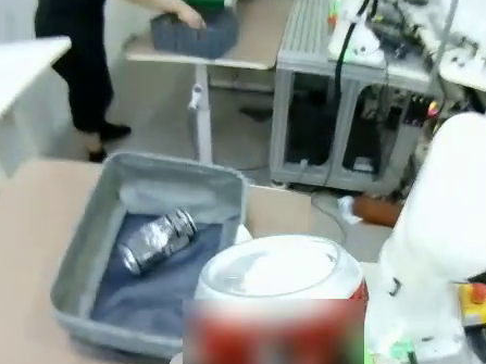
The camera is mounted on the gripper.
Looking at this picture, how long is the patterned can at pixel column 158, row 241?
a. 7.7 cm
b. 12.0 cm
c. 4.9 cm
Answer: b. 12.0 cm
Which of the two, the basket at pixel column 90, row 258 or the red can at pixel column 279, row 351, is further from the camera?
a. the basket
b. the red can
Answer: a. the basket
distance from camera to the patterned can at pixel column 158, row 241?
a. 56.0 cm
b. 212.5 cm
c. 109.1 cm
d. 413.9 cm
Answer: a. 56.0 cm
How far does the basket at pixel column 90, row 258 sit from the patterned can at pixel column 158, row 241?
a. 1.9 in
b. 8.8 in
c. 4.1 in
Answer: c. 4.1 in
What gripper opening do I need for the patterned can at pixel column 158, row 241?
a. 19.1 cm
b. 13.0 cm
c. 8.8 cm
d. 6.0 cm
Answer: d. 6.0 cm
